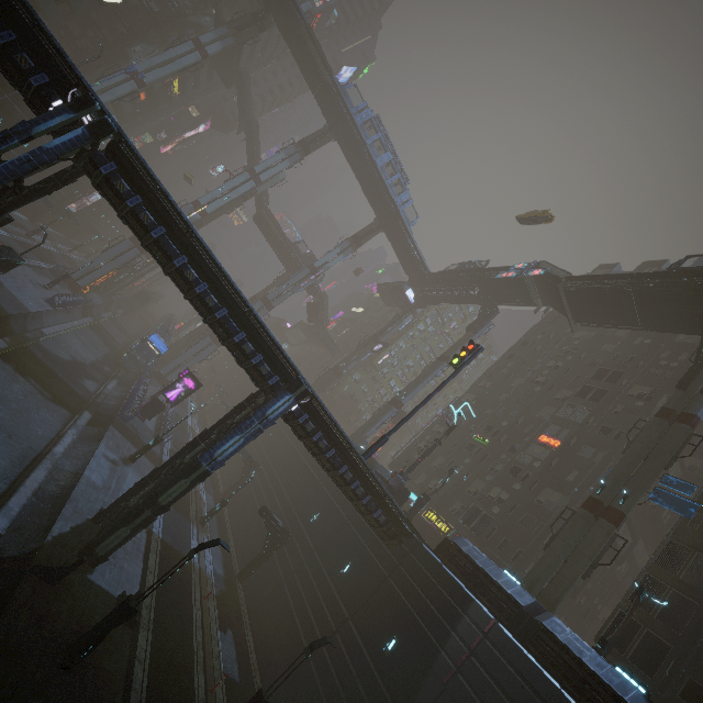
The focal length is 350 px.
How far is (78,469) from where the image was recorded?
65.3ft

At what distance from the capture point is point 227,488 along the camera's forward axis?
39.9 m

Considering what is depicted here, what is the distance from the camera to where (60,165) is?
4253cm

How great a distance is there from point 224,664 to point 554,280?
40.1 meters

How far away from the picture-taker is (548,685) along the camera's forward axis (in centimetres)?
1398

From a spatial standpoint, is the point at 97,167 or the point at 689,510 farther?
the point at 689,510

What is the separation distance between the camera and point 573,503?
99.3 ft

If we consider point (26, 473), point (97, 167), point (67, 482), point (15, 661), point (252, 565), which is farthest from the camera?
point (252, 565)

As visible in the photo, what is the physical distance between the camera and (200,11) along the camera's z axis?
53.5 metres

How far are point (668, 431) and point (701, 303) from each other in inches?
393

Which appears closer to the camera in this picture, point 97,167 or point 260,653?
point 97,167

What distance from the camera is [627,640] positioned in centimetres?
2088

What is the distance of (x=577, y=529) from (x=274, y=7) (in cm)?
6471

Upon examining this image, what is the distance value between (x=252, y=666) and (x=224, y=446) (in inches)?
562

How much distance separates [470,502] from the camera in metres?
33.5

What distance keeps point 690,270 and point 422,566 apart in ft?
92.3

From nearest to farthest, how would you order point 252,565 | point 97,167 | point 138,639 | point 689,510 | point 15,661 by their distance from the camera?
1. point 15,661
2. point 97,167
3. point 138,639
4. point 689,510
5. point 252,565

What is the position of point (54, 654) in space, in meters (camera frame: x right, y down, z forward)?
(-9.58, 9.75, 11.33)

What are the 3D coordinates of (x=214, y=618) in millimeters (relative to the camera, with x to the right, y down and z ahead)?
(-7988, 15623, 20531)

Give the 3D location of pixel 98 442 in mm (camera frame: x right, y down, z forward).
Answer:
(-16984, 6079, 23578)

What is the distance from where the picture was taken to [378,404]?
3083 inches

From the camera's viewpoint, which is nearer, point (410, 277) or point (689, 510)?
point (689, 510)

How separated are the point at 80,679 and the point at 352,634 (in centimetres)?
1300
